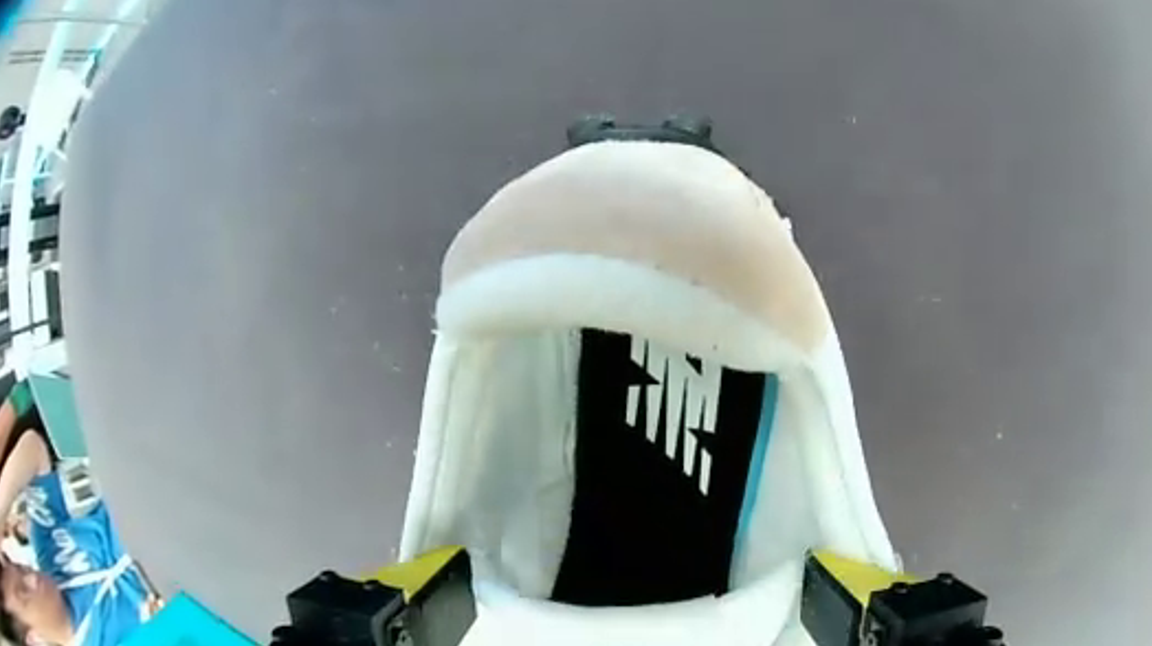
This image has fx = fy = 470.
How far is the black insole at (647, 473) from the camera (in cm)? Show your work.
Physical size ≈ 4.8 cm
Edge pixels: (575, 465), (745, 484)
Apparent size = sqrt((745 - 575)^2 + (484 - 465)^2) = 171 px
Distance = focal length * physical size / apparent size = 470 * 4.8 / 171 = 13.2 cm
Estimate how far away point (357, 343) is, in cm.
18.4
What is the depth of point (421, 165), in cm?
15.9
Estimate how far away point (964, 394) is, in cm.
15.7
